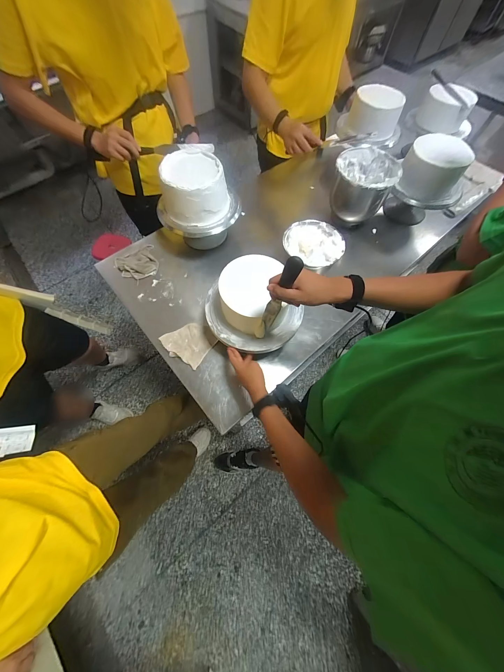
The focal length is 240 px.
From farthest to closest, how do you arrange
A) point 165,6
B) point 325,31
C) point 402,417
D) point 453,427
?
point 325,31 > point 165,6 > point 402,417 > point 453,427

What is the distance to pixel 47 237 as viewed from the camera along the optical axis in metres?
1.82

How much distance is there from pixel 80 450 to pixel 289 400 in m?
0.60

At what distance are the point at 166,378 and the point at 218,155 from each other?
2160 mm

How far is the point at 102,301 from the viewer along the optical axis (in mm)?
1649

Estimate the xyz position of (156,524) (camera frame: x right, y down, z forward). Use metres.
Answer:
(-0.473, 0.939, 1.192)

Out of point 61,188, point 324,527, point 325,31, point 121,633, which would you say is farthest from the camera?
point 61,188

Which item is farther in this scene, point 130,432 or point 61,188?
point 61,188

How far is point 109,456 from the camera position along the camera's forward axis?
697mm

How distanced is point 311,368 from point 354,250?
78.9 centimetres

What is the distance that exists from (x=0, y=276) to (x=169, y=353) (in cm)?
186.4

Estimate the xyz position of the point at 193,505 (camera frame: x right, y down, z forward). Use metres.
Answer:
(-0.301, 0.873, 1.231)

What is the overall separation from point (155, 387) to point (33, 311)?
0.78 metres

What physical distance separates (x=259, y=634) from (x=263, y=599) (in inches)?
4.39

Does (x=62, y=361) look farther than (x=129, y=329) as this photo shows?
No

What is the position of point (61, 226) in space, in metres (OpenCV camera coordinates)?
(-1.504, -0.868, 1.895)

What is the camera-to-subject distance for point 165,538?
3.863ft

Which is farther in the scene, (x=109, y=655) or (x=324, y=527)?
(x=109, y=655)

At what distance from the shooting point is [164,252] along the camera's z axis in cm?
91.4

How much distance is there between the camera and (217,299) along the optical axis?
70.5 centimetres

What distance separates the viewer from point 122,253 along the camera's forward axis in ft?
2.96

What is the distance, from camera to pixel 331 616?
3.454ft

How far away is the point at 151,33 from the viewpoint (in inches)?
28.19
